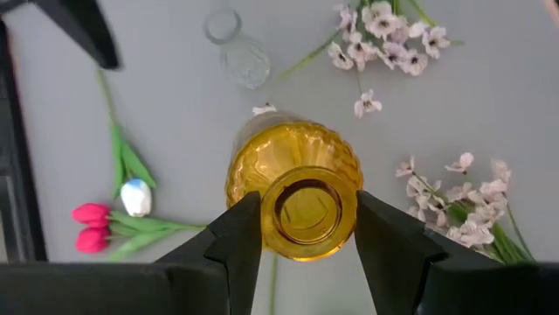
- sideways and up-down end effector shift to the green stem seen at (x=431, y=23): right: 0.168 m, up: 0.095 m
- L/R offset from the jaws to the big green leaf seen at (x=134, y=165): left: 0.206 m
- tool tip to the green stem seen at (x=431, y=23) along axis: 0.274 m
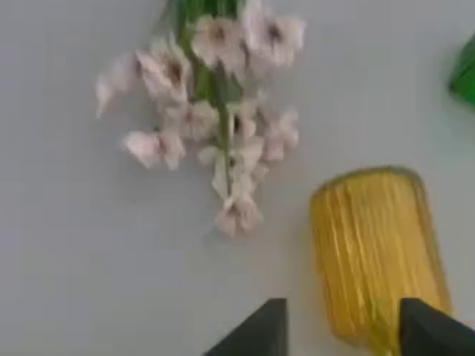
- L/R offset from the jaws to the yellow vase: right: 0.025 m
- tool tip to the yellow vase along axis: 0.098 m
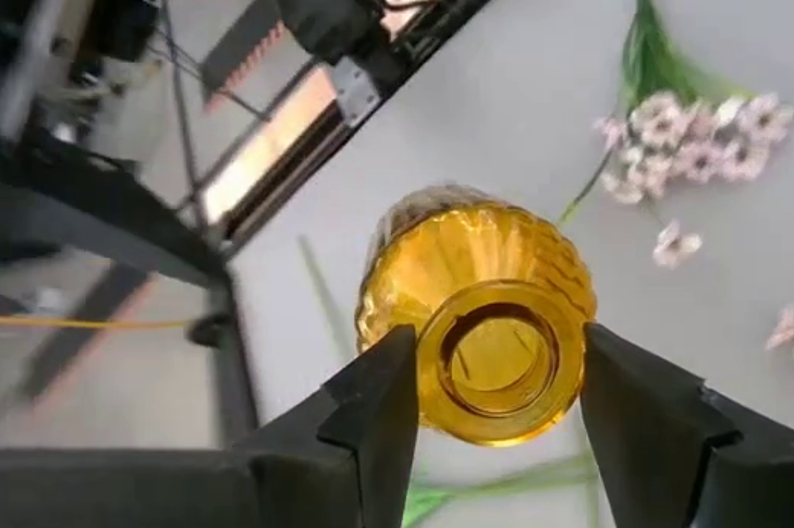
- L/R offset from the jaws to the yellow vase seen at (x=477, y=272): left: 0.006 m
